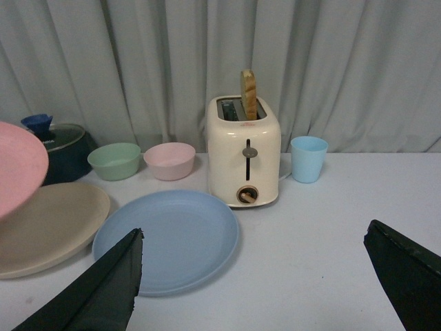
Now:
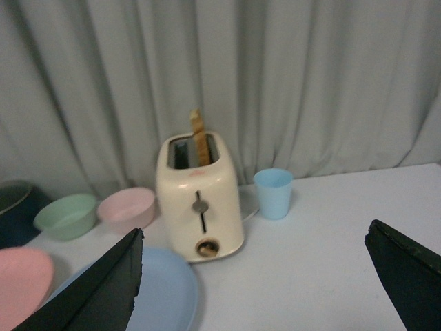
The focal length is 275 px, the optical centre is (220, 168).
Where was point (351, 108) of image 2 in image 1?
[390, 88]
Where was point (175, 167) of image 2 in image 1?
[225, 119]
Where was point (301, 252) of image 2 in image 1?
[329, 211]
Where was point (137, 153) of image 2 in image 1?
[184, 109]
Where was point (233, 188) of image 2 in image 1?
[277, 143]
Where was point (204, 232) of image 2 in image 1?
[247, 179]
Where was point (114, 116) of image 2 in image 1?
[167, 72]
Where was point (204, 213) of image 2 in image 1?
[250, 161]
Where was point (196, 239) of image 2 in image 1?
[239, 185]
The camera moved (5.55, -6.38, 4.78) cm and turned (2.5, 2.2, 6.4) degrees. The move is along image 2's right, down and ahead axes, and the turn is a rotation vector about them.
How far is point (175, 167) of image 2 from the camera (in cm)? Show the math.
In image 1: (225, 119)
Lens distortion: small
Corrected for the turn = (225, 119) rotated by (-2.5, -2.2, -6.4) degrees = (210, 132)
Parallax in x = 210 - 175 = 35 px
Pixels from centre = 210 - 220 = -10 px
Depth = (focal length * move right - pixels from centre * move ahead) / parallax = (275 * 5.55 - (-10) * 4.78) / 35 = (1526.25 - (-47.8)) / 35 = 1574.05 / 35 = 45.0 cm
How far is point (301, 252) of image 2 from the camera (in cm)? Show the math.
In image 1: (329, 211)
Lens distortion: small
Corrected for the turn = (329, 211) rotated by (-2.5, -2.2, -6.4) degrees = (322, 211)
Parallax in y = 211 - 252 = -41 px
Pixels from centre = 211 - 168 = 43 px
Depth = (focal length * move down - pixels from centre * move ahead) / parallax = (275 * (-6.38) - 43 * 4.78) / (-41) = (-1754.5 - 205.54) / (-41) = -1960.04 / (-41) = 47.8 cm
